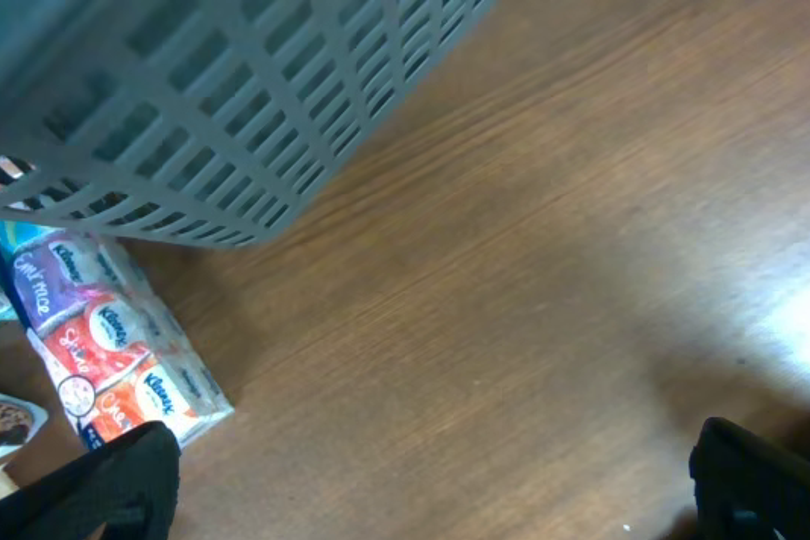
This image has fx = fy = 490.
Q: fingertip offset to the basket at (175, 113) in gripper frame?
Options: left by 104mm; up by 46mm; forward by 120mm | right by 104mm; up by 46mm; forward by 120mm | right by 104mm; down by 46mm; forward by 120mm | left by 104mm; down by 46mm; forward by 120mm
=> left by 104mm; up by 46mm; forward by 120mm
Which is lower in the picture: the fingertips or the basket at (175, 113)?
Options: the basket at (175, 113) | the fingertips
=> the fingertips
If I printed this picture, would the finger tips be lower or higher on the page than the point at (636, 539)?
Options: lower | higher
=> higher
